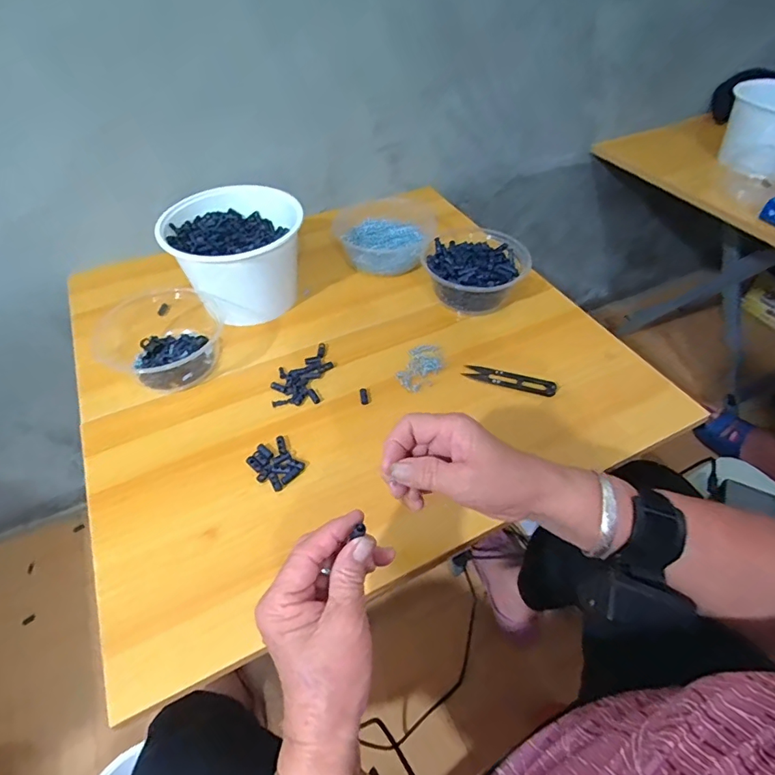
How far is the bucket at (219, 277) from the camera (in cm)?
59.8
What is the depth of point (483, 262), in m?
0.58
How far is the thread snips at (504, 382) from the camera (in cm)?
52.6
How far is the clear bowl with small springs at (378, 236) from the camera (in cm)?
69.0
